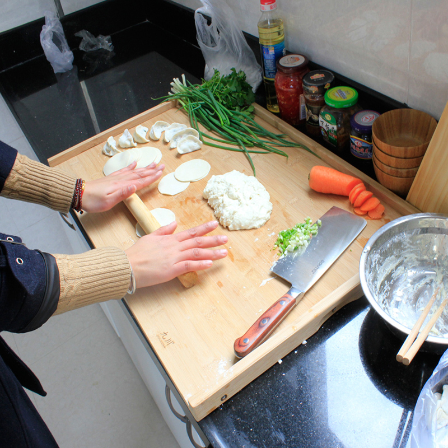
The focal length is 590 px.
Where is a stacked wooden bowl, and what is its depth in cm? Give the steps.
Position in the image: (400, 147)
Edges: (390, 189), (410, 108)
Span in the image = √((410 - 390)² + (189 - 108)²) = 83 px
True span ≈ 14.6 cm
Depth = focal length · true span / span in the image = 590 · 14.6 / 83 = 103.8 cm
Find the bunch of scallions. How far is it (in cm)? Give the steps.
Position in the image: (227, 115)
Edges: (175, 78), (315, 154)
Span in the image = √((315 - 175)² + (154 - 78)²) = 159 px
True span ≈ 35.4 cm
Depth = focal length · true span / span in the image = 590 · 35.4 / 159 = 131.4 cm
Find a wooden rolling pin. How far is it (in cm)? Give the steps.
Position in the image: (150, 228)
Edges: (129, 196), (193, 285)
Span in the image = √((193 - 129)² + (285 - 196)²) = 110 px
True span ≈ 20.2 cm
Depth = focal length · true span / span in the image = 590 · 20.2 / 110 = 108.3 cm
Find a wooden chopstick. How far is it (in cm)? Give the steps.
Position in the image: (416, 327)
Edges: (397, 360), (439, 286)
Span in the image = √((439 - 397)² + (360 - 286)²) = 85 px
True span ≈ 11.8 cm
Depth = focal length · true span / span in the image = 590 · 11.8 / 85 = 81.9 cm
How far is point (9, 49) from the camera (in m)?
1.720
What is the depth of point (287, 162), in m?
1.188
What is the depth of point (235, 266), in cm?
102.7
